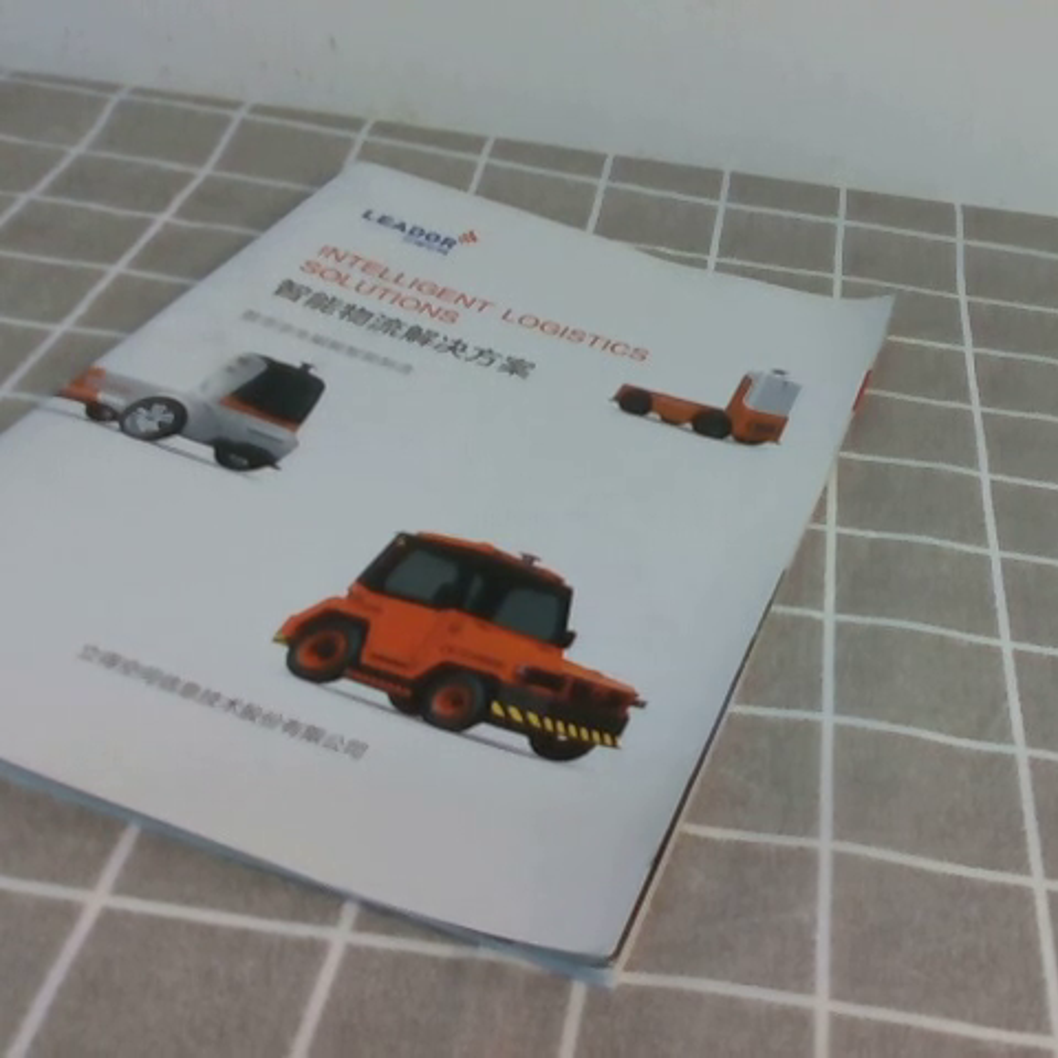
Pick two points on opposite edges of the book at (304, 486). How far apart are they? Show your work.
Actual size ≈ 21.4 cm
Endpoints: (47, 396), (752, 645)
Size in the image = √((752 - 47)² + (645 - 396)²) = 748 px
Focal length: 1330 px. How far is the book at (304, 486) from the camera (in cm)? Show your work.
Depth = focal length × actual size / size in the image = 1330 × 21.4 / 748 = 38.1 cm
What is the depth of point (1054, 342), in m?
0.503
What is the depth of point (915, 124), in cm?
55.7
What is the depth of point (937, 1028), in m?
0.274
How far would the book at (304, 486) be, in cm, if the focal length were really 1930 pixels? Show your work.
Depth = focal length × actual size / size in the image = 1930 × 21.4 / 748 = 55.2 cm
